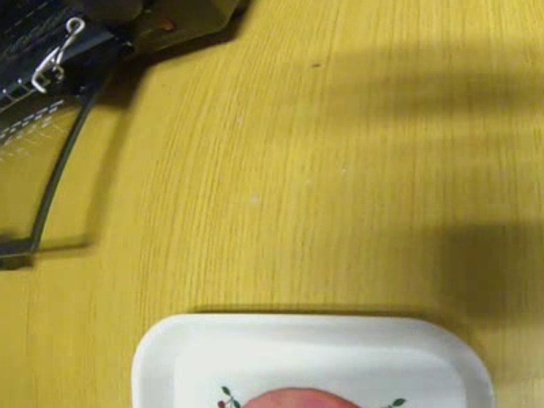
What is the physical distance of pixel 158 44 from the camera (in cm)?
26.0

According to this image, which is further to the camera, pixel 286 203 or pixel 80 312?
pixel 80 312

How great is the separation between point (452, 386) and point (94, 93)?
0.264 metres

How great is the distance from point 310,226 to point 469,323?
0.081 metres

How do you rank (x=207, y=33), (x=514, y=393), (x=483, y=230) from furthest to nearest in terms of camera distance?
(x=207, y=33) > (x=483, y=230) > (x=514, y=393)

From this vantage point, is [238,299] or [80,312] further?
[80,312]

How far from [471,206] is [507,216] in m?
0.015

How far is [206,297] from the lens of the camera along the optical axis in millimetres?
207

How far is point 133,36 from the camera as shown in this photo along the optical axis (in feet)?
0.819

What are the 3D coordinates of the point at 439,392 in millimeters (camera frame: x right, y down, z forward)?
(58, 78, 138)

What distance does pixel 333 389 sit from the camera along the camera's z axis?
15.7 cm

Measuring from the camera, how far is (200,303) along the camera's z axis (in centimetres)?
20.8

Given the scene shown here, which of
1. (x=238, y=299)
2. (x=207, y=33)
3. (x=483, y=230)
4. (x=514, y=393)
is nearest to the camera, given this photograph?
(x=514, y=393)

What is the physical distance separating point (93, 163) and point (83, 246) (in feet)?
0.203

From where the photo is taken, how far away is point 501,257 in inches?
5.90

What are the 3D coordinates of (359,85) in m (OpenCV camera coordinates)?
(0.037, -0.066, 0.206)

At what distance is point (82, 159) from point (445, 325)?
0.263m

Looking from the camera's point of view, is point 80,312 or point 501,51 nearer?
point 501,51

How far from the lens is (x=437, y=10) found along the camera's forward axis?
205 millimetres

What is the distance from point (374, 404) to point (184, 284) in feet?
0.371

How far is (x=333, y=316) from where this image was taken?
162mm

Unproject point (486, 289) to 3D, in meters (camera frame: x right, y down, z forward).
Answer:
(0.079, 0.035, 0.149)

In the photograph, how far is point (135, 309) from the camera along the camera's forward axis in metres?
0.229
